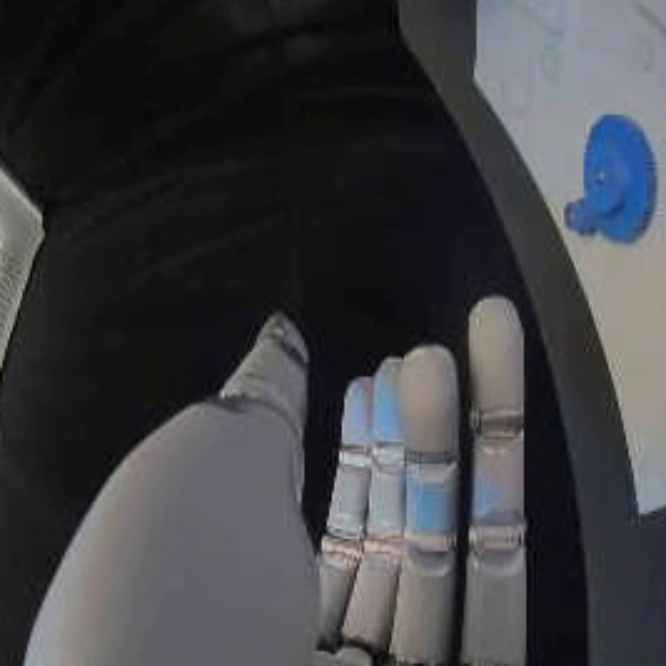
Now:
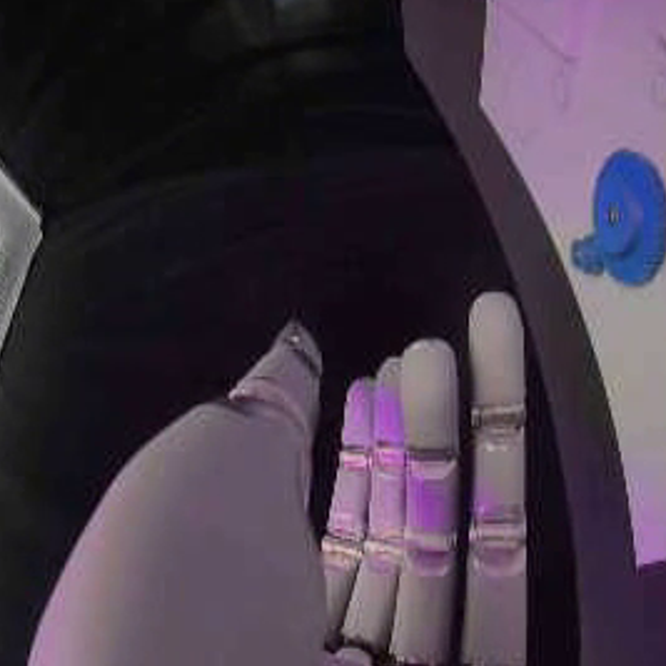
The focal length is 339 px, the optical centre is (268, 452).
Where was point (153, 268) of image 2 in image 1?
[156, 259]
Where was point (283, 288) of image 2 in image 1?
[285, 272]
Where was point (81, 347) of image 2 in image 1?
[86, 341]
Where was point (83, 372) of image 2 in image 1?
[89, 366]
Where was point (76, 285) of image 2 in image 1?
[79, 280]
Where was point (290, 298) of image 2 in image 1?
[291, 289]
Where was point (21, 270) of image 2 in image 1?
[24, 268]
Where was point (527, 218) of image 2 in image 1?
[523, 190]
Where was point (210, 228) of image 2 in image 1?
[212, 216]
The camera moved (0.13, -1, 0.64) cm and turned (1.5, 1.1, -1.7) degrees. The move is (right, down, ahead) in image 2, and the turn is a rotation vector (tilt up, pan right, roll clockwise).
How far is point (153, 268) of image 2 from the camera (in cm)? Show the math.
Match in image 1: (156, 259)
Lens distortion: too large to triangulate
Depth: about 86.7 cm
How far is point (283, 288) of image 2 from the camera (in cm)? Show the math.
Match in image 1: (285, 272)
Lens distortion: too large to triangulate
Depth: about 67.5 cm
